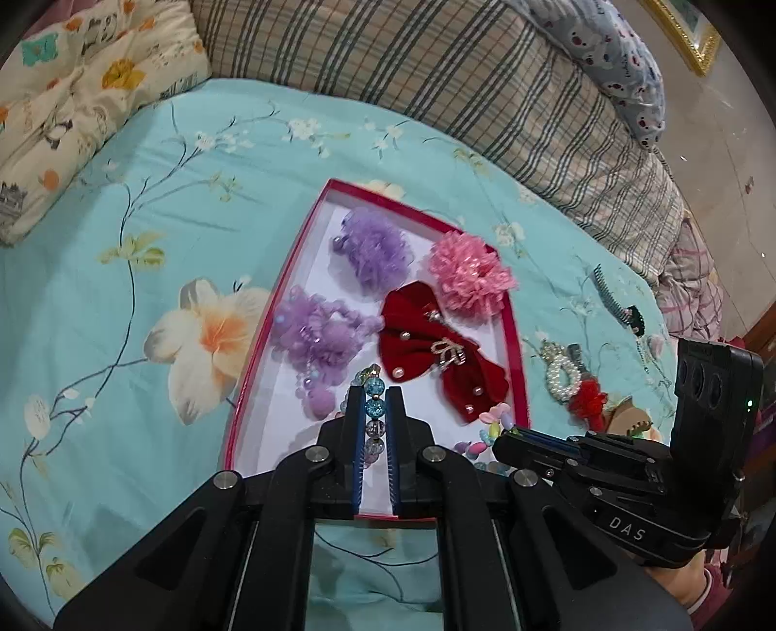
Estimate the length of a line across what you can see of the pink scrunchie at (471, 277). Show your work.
Physical span ≈ 9.2 cm
Edge pixels: (438, 240), (498, 313)
Span in pixels = sqrt((498 - 438)^2 + (313 - 240)^2) = 94 px
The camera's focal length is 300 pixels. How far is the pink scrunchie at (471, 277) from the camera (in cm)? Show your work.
Depth = focal length * physical span / span in pixels = 300 * 9.2 / 94 = 29.4 cm
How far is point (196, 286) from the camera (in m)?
0.19
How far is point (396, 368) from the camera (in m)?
0.22
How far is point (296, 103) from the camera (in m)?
0.34
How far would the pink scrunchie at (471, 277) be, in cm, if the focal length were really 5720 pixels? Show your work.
Depth = focal length * physical span / span in pixels = 5720 * 9.2 / 94 = 559.8 cm
